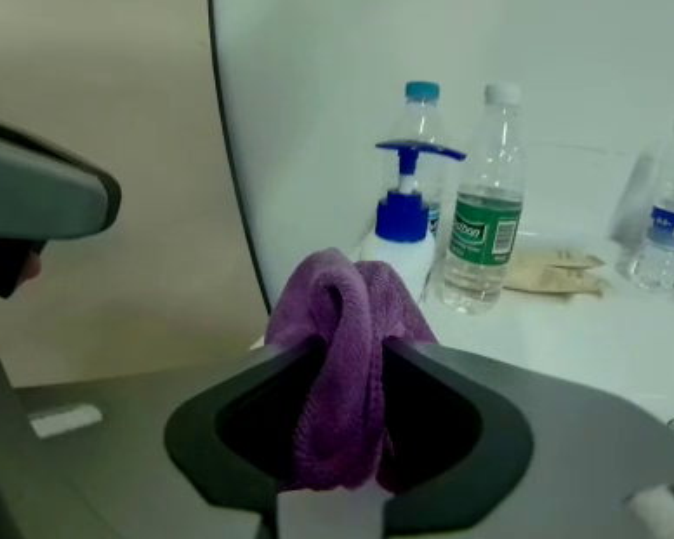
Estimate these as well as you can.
Report the depth value at the dispenser at pixel (403,219). (Unit: centimetres) A rough figure will do. -> 14 cm.
Tell me how far into the scene the cloth at pixel (343,362) sits, measured from the camera. (Unit: centimetres) A rough figure will do. -> 9 cm.
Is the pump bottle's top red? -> No, it's blue.
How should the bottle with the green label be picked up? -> Grip it gently around the middle and keep it upright so the thin plastic isn't crushed.
I want the depth gap: how far behind the green-labelled bottle at pixel (487,211) is the spot at (311,237)? (Unit: centimetres) A rough figure will do. -> 32 cm.
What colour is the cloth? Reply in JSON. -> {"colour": "purple"}
depth from camera for the spot at (212,219)
(Unit: centimetres) A rough figure will do. -> 51 cm.
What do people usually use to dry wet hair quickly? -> A hairdryer.
